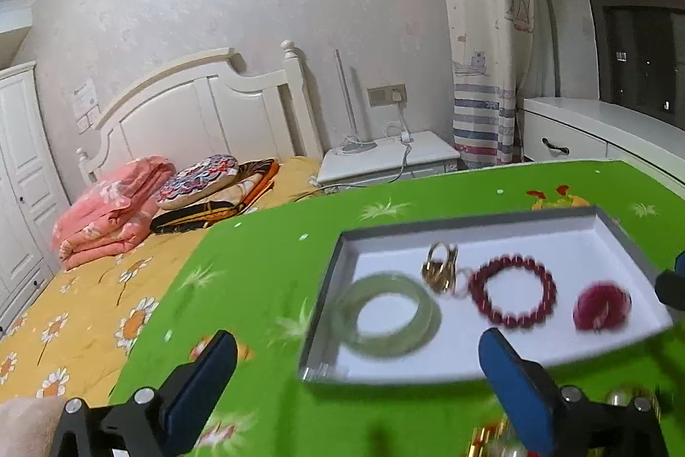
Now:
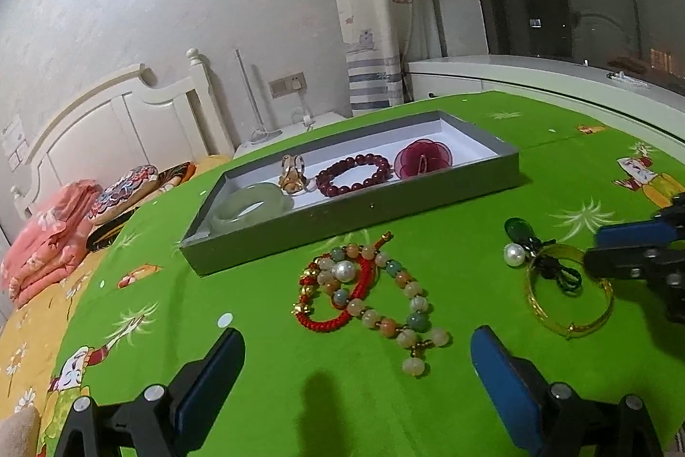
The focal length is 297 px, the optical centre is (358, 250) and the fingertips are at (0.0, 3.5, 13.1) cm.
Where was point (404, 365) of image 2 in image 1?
out of view
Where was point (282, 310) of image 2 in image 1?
out of view
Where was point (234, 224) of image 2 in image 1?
[372, 348]
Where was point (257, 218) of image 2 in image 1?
[401, 347]
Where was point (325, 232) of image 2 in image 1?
[493, 394]
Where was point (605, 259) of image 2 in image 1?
out of view
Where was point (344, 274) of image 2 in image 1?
out of view
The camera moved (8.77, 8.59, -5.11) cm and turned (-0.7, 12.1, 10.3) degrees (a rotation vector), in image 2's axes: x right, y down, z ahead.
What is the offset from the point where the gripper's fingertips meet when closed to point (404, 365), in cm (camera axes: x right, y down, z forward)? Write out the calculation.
In image 1: out of view, so can't triangulate
Depth by eye ≈ 12.8 cm
Right of the camera ≈ 2.1 cm
Down from the camera ≈ 5.3 cm
From the fingertips = (right, down, depth) − fingertips = (2.1, 5.3, 12.8) − (0.0, 3.5, 13.1) = (2.1, 1.8, -0.3) cm
Would the fingertips close on that exact spot? maybe
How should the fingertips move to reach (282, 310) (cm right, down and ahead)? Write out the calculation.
In image 1: out of view, so can't triangulate
Depth by eye ≈ 18.1 cm
Right of the camera ≈ -4.8 cm
Down from the camera ≈ 3.8 cm
From the fingertips = (right, down, depth) − fingertips = (-4.8, 3.8, 18.1) − (0.0, 3.5, 13.1) = (-4.8, 0.3, 5.0) cm
Would the fingertips close on that exact spot? no
